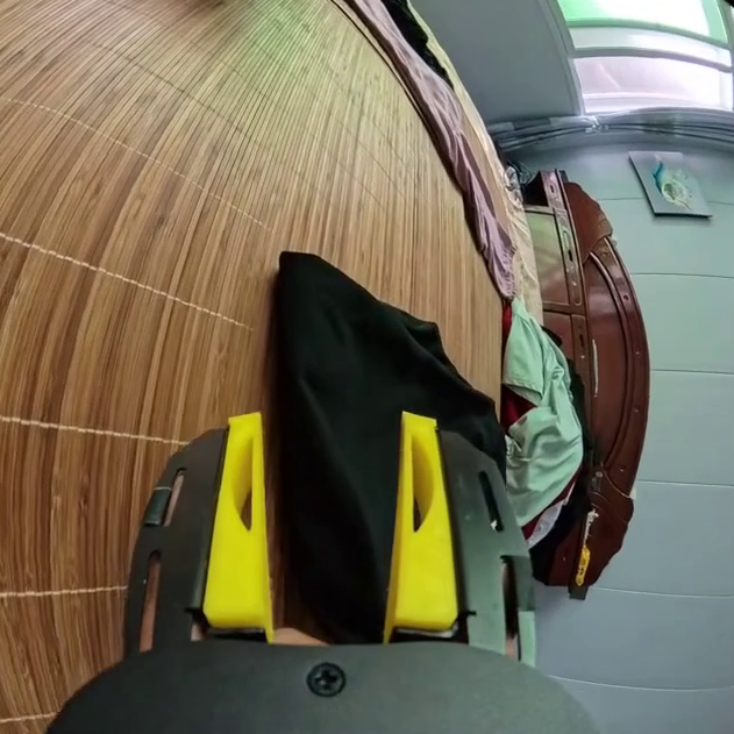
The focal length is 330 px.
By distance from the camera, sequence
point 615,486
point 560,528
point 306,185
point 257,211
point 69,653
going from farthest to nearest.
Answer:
point 615,486 > point 560,528 > point 306,185 > point 257,211 > point 69,653

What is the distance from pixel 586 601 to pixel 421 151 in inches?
73.46

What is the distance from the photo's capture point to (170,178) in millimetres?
131

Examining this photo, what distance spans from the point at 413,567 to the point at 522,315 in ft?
3.153

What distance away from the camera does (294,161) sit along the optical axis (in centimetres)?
21.0

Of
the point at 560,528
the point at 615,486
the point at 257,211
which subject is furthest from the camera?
the point at 615,486

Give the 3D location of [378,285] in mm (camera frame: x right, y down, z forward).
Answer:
(11, -72, 291)

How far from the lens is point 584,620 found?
1110mm

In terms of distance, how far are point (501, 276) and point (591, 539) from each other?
1.235 m

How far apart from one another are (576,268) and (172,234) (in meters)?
1.840

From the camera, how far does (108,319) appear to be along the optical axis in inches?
4.16

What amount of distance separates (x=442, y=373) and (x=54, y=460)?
325 mm

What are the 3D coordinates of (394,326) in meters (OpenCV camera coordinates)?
(0.021, -0.031, 0.248)

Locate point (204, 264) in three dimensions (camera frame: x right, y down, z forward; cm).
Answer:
(-7.8, -5.3, 14.7)

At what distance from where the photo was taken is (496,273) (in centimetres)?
79.1

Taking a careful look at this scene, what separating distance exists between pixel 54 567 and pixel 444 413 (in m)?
0.367

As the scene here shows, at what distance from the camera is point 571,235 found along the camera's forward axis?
60.77 inches

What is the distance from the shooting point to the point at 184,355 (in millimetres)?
135

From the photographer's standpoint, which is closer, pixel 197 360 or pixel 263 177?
pixel 197 360

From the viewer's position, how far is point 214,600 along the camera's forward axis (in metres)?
0.052

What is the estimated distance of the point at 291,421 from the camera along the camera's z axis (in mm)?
168

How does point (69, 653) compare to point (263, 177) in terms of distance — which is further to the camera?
point (263, 177)

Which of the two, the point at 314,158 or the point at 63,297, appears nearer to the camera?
the point at 63,297
